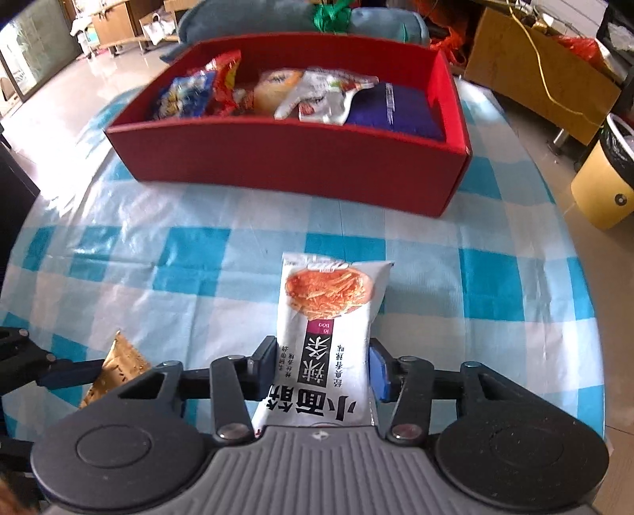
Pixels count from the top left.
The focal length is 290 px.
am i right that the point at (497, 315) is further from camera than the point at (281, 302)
yep

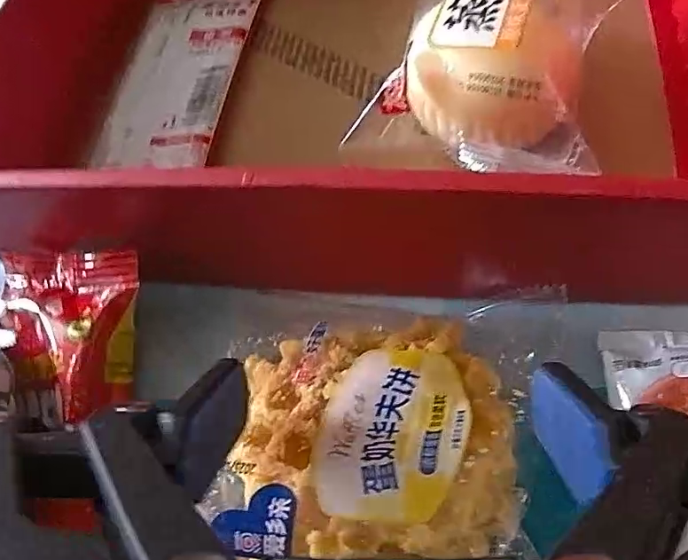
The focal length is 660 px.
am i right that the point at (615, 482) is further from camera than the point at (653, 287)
nope

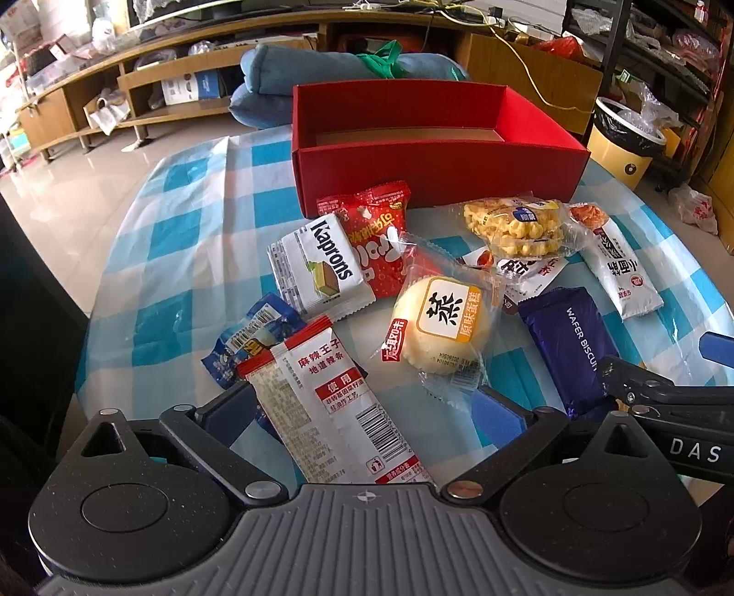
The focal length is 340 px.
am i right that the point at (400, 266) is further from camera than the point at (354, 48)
nope

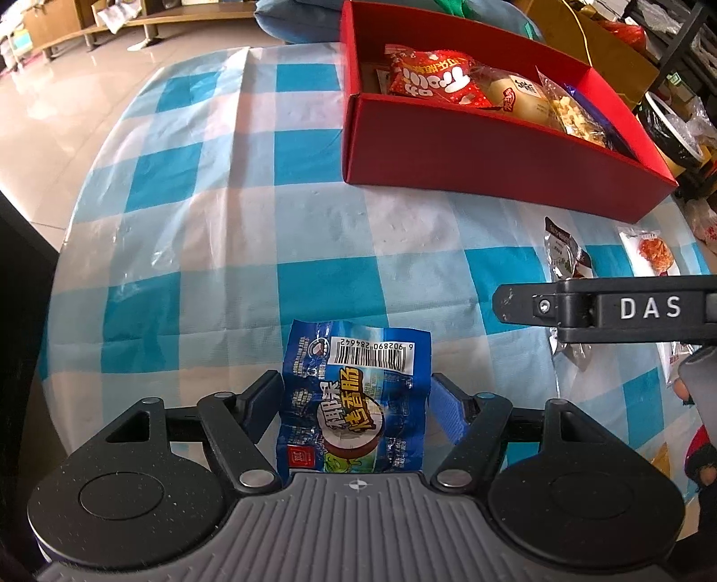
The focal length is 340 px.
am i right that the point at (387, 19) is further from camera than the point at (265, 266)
yep

